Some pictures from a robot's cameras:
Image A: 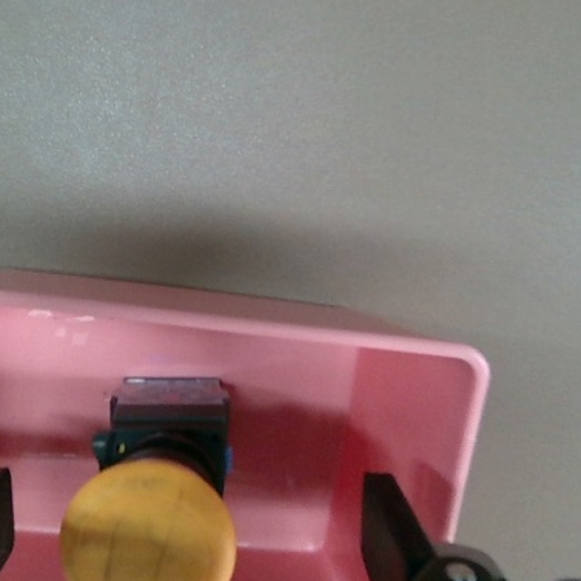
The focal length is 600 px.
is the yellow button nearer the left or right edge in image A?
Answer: Left.
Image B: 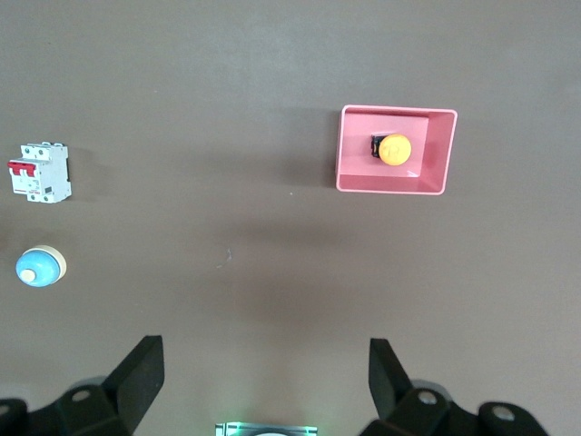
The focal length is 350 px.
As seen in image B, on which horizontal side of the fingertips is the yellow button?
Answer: Right.
